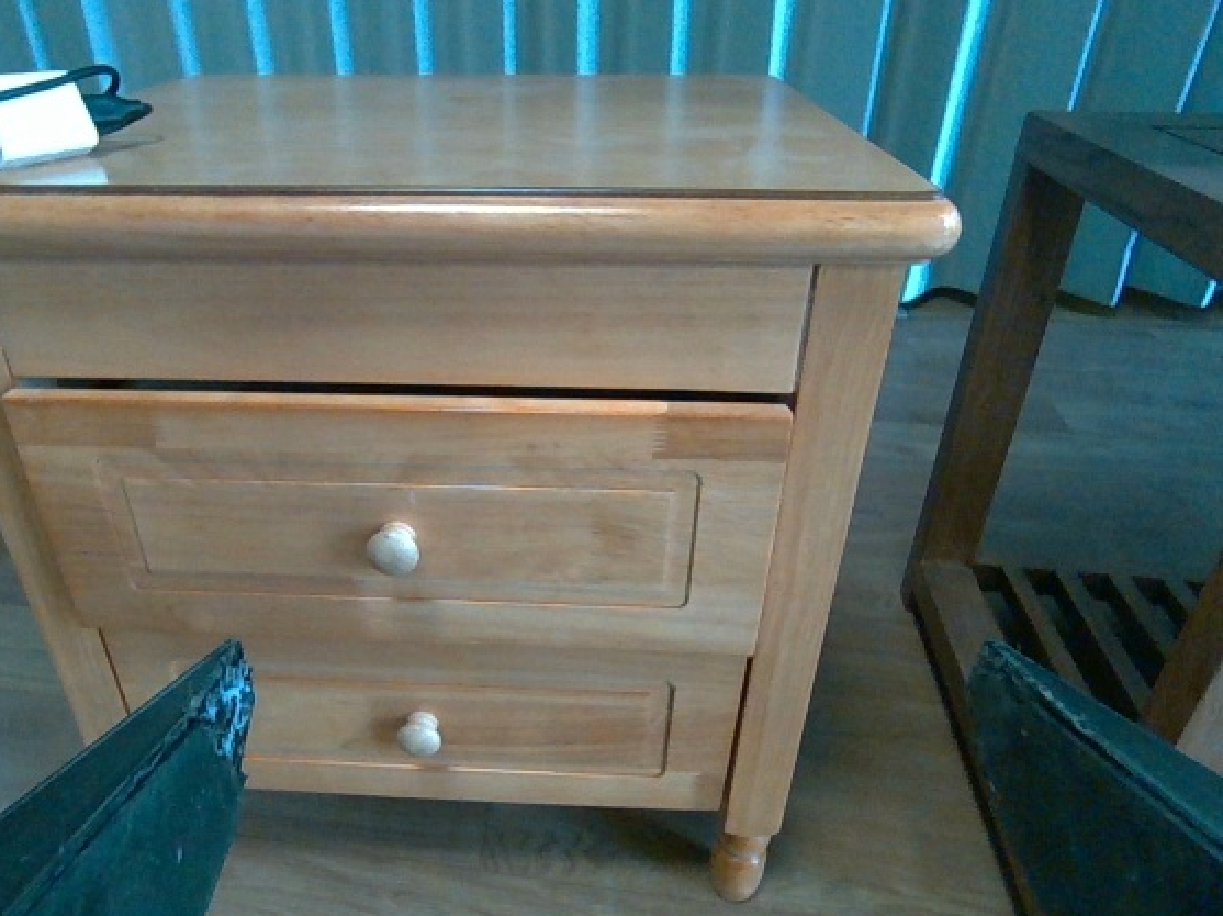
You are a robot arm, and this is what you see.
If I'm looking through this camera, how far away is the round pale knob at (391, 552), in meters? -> Roughly 0.443 m from the viewpoint.
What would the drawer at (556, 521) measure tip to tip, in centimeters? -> Looks like 37.9 cm.
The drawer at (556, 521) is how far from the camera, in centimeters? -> It's 44.0 cm away.
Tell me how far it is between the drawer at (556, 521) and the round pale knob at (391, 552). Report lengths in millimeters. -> Around 85 mm.
